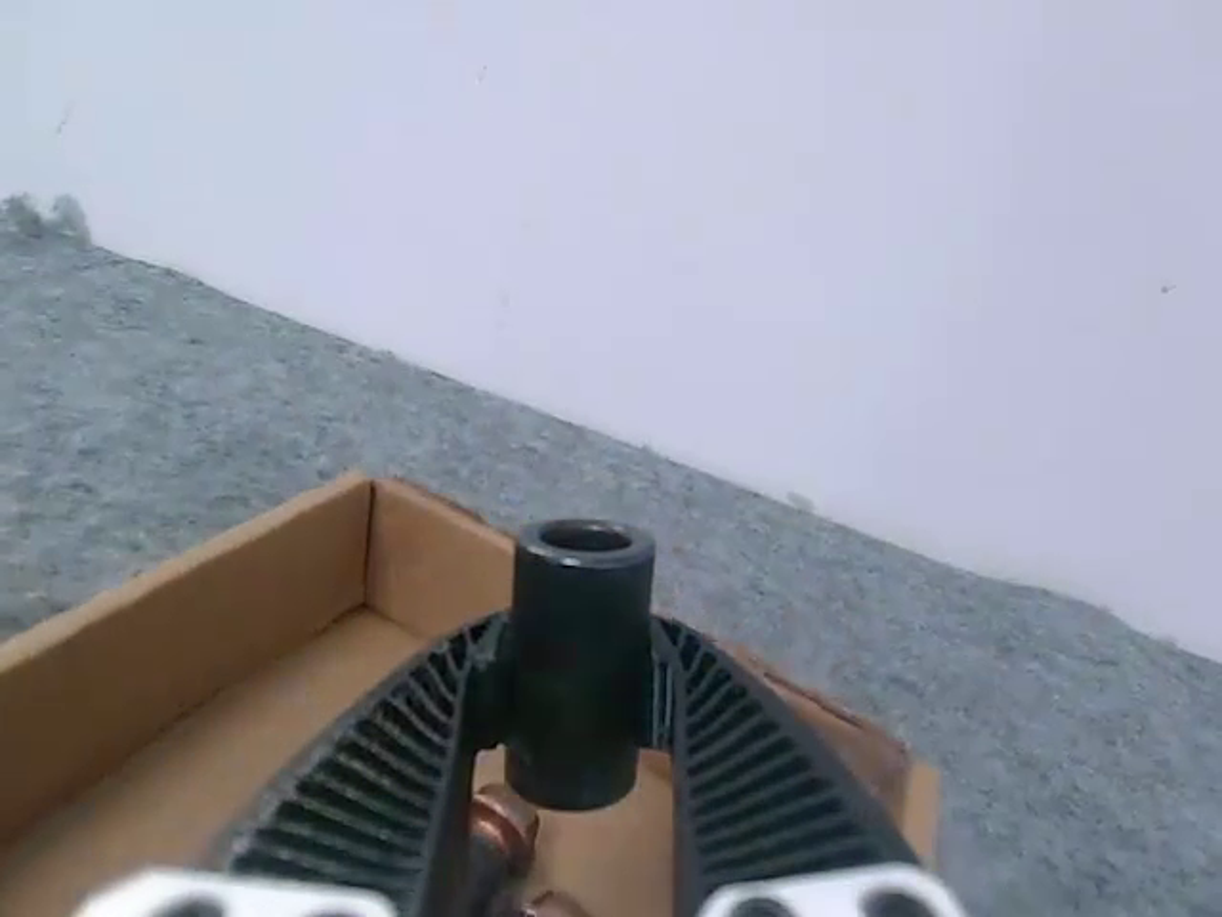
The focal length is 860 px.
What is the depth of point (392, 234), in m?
0.373
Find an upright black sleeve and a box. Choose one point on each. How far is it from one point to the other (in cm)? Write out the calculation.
Upright black sleeve: at (581, 652), depth: about 11.1 cm
Box: at (209, 640), depth: about 18.6 cm
Gap across the image: about 8.6 cm
Depth gap = 18.6 - 11.1 = 7.5 cm
Total distance = sqrt(gap across the image^2 + depth gap^2) = sqrt(8.6^2 + 7.5^2) = 11.4 cm
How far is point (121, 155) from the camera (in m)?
0.386
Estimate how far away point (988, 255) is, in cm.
32.4
